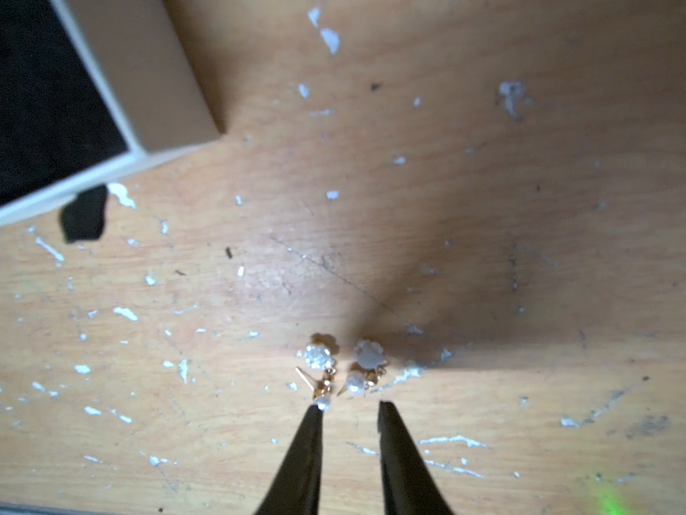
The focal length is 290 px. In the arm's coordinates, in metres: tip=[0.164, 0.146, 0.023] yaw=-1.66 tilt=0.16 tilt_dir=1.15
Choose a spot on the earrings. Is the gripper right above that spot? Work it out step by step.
Earrings: pixel (319, 356)
Going straight down, the gripper lands at: (348, 381)
Gap right in the picture ≈ -0.012 m
Gap up in the picture ≈ 0.009 m
Picture right, in the arm's axes = (cos(yaw), sin(yaw)) = (cos(-1.66), sin(-1.66)) = (-0.089, -0.996)
Picture up, in the arm's axes = (-sin(yaw), cos(yaw)) = (0.996, -0.089)
Move = gap right * picture right + gap up * picture up = -0.012 * (-0.089, -0.996) + 0.009 * (0.996, -0.089) = (0.010, 0.011) m
Target = tip + move = (0.164, 0.146) + (0.010, 0.011) = (0.174, 0.157) m
Distance to move = sqrt(0.010^2 + 0.011^2) = 0.015 m
Lined up (within 0.02 m)? 0.015 < 0.02, so yes
